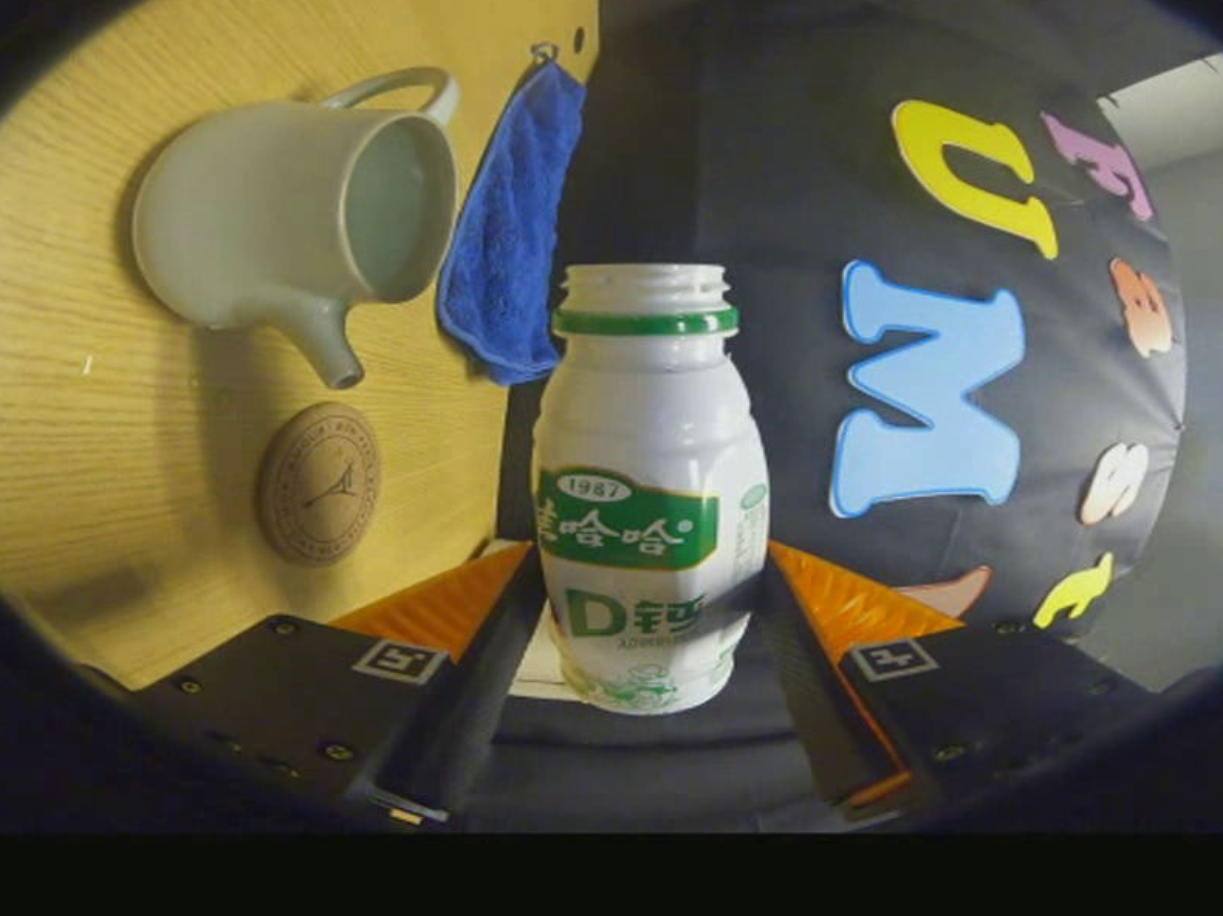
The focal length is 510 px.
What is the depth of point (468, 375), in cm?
40.6
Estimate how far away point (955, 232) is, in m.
0.540
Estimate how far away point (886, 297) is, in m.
0.524
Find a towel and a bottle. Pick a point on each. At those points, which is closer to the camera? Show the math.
Towel: at (493, 296), depth ≈ 37.4 cm
Bottle: at (650, 481), depth ≈ 10.0 cm
Comparison: 10.0 < 37.4
Closer to the camera: bottle
